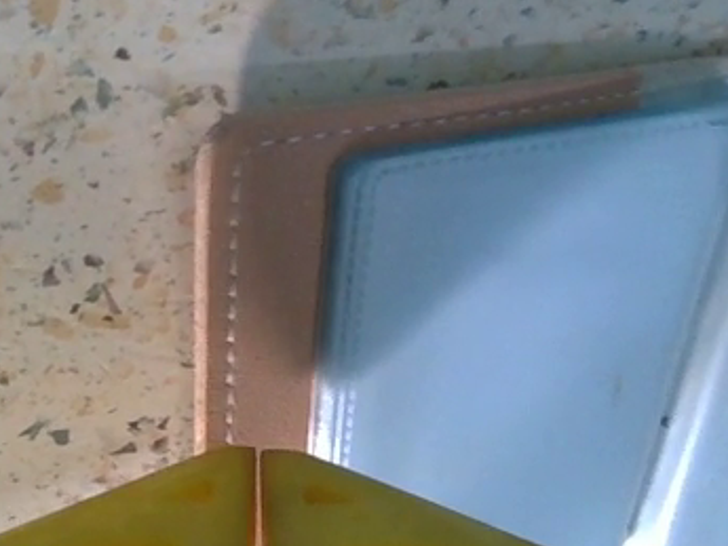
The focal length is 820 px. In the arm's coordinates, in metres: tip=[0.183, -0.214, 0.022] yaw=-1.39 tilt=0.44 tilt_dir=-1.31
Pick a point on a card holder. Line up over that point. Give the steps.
Card holder: at (258, 300)
Spot straight below the gripper: (227, 444)
Offset right in the picture ≈ 0.005 m
Offset up in the picture ≈ 0.019 m
Picture right, in the arm's axes = (cos(yaw), sin(yaw)) = (cos(-1.39), sin(-1.39)) = (0.180, -0.984)
Picture up, in the arm's axes = (-sin(yaw), cos(yaw)) = (0.984, 0.180)
Move = offset right × picture right + offset up × picture up = 0.005 × (0.180, -0.984) + 0.019 × (0.984, 0.180) = (0.020, -0.002) m
Target = tip + move = (0.183, -0.214) + (0.020, -0.002) = (0.203, -0.216) m
Length of the move = √(0.020² + (-0.002)²) = 0.02010 m
Lined up to begin with (within 0.02 m)? 0.02010 ≥ 0.02, so no
